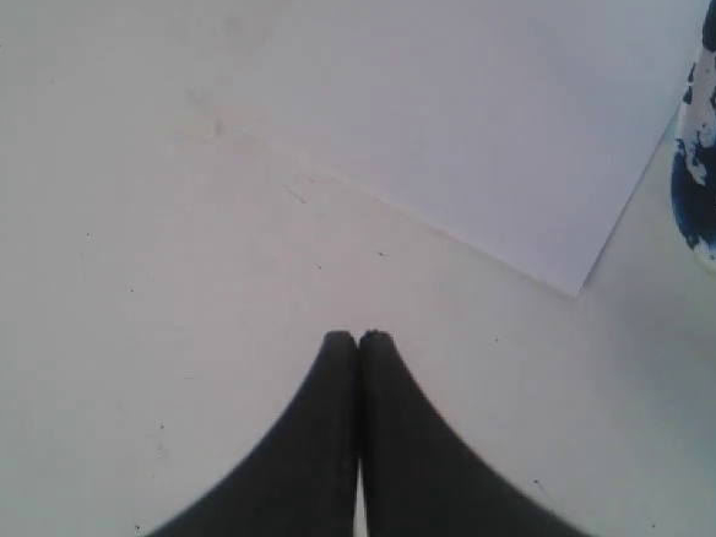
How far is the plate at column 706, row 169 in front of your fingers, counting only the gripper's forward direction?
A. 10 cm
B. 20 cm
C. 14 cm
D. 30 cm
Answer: C. 14 cm
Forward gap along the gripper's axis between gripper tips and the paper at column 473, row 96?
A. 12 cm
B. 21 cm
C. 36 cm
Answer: B. 21 cm
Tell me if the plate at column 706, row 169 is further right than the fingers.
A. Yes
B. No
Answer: A. Yes
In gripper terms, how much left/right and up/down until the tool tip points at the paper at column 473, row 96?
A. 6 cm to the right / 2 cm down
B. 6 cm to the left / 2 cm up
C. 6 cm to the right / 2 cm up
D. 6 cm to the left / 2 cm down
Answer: C. 6 cm to the right / 2 cm up
